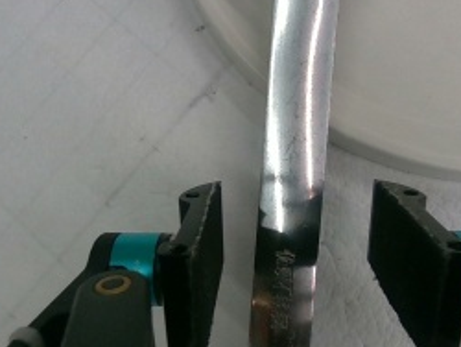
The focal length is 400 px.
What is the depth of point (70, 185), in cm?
13.1
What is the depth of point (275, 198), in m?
0.090
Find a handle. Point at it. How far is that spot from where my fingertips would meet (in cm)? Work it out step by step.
Where the fingertips would meet: pixel (287, 222), depth ≈ 11.2 cm
Handle: pixel (288, 255), depth ≈ 8.9 cm
Forward = object depth − fingertip depth = 8.9 − 11.2 = -2.3 cm
Right of the fingertips ≈ -0.2 cm
Down from the fingertips ≈ 0.6 cm
Straight-line distance = √(forward² + right² + down²) = √((-2.3)² + (-0.2)² + 0.6²) = 2.4 cm
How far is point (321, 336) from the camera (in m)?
0.123
